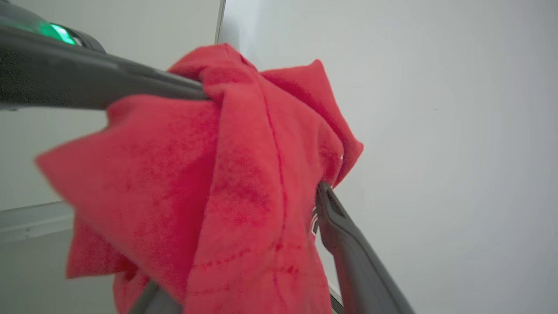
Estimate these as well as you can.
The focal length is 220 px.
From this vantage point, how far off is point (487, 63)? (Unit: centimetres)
34.3 cm
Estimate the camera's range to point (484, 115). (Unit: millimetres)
358 mm
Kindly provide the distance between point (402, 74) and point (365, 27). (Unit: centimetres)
14.7 cm
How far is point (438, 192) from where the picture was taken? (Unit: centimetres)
42.8 cm
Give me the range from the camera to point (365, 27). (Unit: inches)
19.1 in
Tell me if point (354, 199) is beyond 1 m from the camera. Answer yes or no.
no
